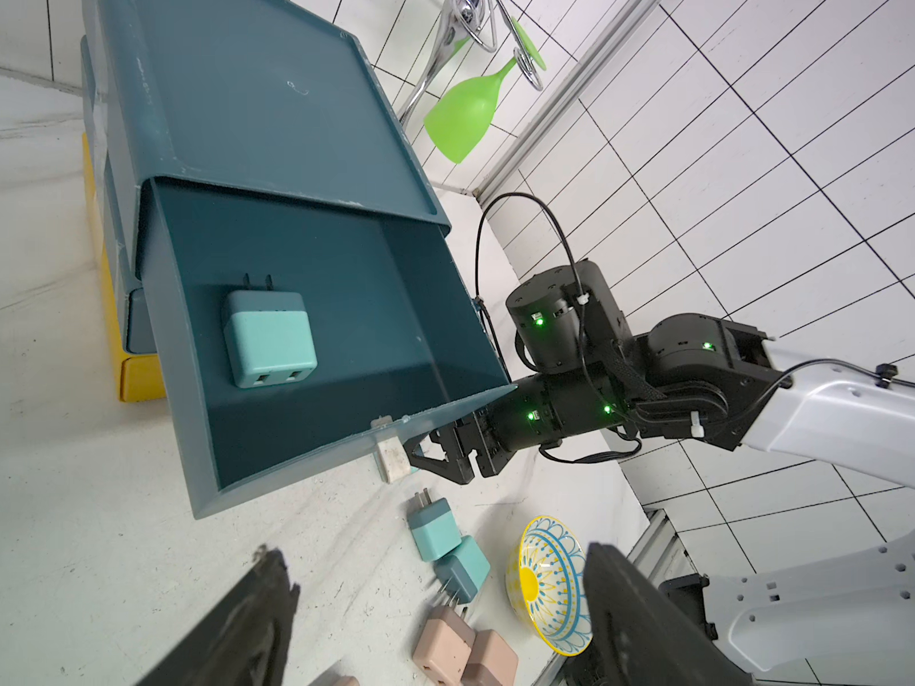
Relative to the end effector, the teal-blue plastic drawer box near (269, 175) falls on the left.
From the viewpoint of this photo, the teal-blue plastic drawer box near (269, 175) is 7.6 in away.
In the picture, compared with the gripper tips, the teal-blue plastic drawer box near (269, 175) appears higher.
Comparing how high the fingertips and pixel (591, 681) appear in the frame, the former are higher.
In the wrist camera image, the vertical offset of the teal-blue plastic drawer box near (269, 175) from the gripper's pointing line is 2.8 in up.
